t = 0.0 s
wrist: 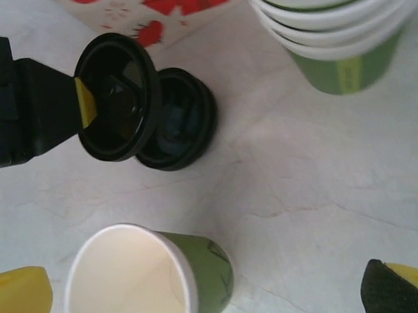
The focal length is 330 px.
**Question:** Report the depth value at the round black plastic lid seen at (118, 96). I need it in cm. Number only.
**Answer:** 23.7

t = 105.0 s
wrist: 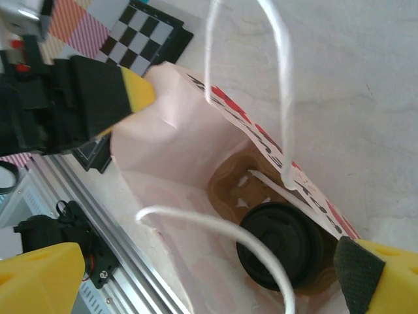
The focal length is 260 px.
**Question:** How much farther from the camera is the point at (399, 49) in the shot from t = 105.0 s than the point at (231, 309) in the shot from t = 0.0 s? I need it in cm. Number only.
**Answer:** 9.1

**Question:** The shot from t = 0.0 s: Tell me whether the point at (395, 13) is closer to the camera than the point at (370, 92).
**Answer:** Yes

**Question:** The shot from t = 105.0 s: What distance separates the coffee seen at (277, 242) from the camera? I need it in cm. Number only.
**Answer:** 26.4

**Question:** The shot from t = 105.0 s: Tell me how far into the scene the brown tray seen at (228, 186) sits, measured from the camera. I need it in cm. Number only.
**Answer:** 39.3

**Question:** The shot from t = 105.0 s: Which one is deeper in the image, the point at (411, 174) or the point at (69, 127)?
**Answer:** point at (411, 174)

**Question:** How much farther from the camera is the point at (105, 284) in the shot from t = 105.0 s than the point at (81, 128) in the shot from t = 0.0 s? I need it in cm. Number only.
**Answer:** 28.1

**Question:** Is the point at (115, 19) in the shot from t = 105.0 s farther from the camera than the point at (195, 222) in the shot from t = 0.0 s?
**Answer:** Yes

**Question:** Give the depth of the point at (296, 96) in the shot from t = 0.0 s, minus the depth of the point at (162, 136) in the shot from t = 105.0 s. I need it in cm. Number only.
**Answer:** 4.3

